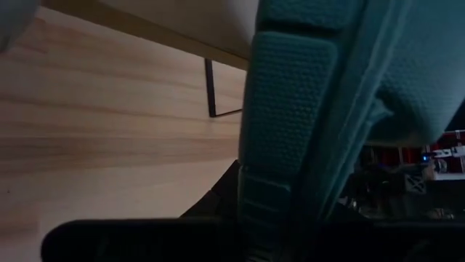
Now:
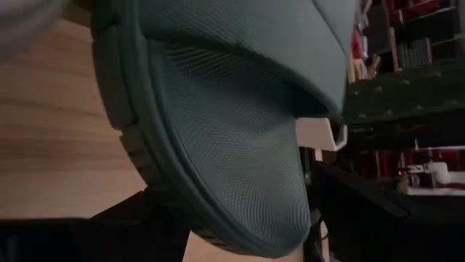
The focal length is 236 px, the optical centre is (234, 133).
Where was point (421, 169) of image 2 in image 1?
[449, 153]
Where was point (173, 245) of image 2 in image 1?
on the gripper
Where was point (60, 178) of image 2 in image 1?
[83, 176]
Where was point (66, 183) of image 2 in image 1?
[89, 180]
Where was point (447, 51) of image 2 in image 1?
out of view
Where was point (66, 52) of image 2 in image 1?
[80, 50]
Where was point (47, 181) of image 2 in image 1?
[71, 179]
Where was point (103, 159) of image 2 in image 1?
[123, 155]
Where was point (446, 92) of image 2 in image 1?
out of view
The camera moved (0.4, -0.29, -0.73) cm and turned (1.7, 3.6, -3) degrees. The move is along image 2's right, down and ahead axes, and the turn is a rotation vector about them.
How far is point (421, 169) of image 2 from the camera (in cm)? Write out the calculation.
Match in image 1: (449, 153)
Lens distortion: small
Corrected for the turn = (449, 153) rotated by (-1.7, -3.6, 3) degrees = (423, 169)
Parallax in x = 423 − 421 = 2 px, too small to triangulate
Depth by eye ≈ 191.4 cm
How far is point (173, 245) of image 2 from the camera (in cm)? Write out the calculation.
Match in image 1: it moves with the camera, so can't triangulate
Depth by eye ≈ 7.6 cm
